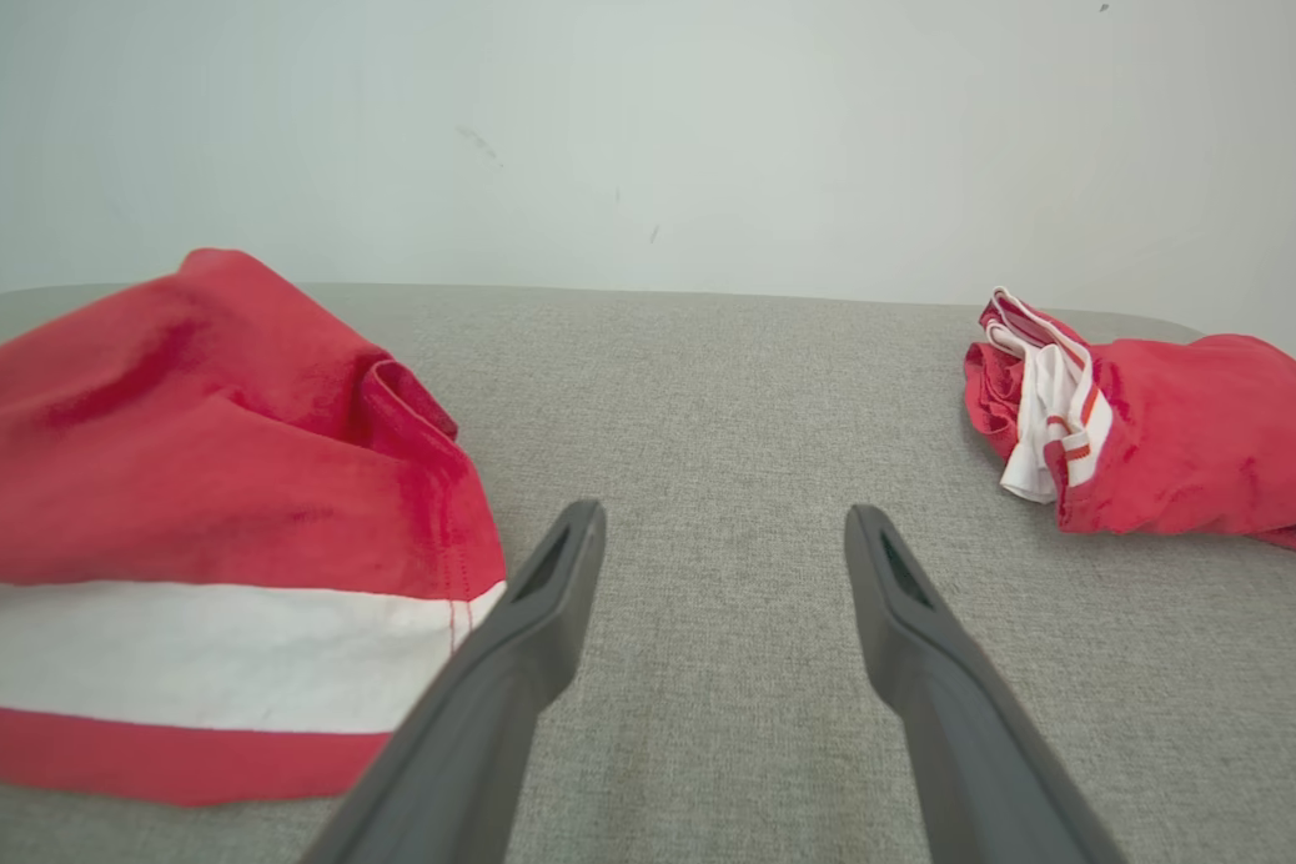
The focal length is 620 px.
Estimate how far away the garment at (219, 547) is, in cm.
17.5
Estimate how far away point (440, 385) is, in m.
0.31
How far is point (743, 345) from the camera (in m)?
0.36
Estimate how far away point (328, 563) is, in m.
0.17
